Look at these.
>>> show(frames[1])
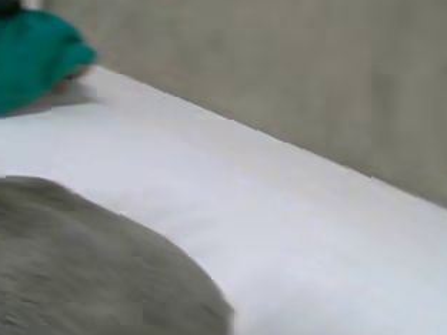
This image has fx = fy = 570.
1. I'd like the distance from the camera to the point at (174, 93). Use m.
approx. 0.837 m
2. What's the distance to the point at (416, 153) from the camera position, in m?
approx. 0.671 m
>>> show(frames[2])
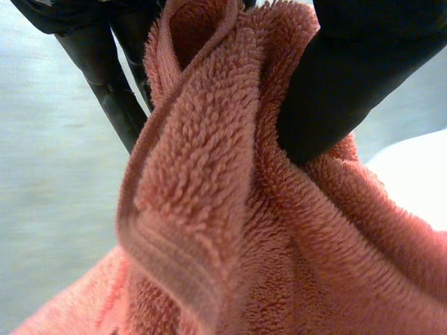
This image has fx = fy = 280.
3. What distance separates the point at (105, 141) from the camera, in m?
approx. 0.577 m
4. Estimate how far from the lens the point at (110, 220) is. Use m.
approx. 0.557 m
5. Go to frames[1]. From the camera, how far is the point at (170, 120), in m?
approx. 0.694 m
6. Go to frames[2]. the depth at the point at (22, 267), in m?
approx. 0.494 m
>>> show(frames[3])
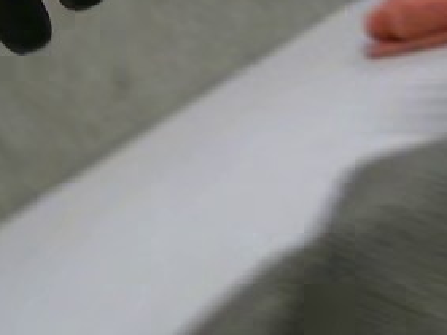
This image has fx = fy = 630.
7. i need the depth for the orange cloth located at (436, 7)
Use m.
approx. 0.584 m
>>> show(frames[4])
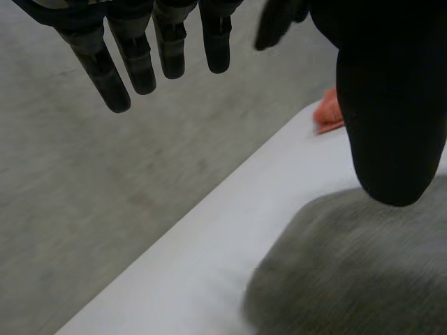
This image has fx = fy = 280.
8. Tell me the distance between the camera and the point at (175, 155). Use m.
approx. 0.704 m
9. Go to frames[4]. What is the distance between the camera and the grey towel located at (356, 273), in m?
approx. 0.238 m
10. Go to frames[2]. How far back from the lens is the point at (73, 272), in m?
approx. 0.520 m
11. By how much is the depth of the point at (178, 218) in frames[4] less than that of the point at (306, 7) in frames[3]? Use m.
0.247 m
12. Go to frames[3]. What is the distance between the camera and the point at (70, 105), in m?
approx. 0.747 m
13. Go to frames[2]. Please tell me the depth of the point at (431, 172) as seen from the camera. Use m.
approx. 0.574 m
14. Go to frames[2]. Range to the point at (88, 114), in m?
approx. 0.573 m
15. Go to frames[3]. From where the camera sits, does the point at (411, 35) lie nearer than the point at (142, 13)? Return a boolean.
true
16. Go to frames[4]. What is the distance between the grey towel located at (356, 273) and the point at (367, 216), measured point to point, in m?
approx. 0.074 m
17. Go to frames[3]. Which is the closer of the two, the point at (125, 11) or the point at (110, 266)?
the point at (110, 266)
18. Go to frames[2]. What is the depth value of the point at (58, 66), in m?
approx. 0.566 m
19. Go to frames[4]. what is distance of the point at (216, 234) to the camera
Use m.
approx. 0.479 m
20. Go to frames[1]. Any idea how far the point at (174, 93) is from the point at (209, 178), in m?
approx. 0.336 m
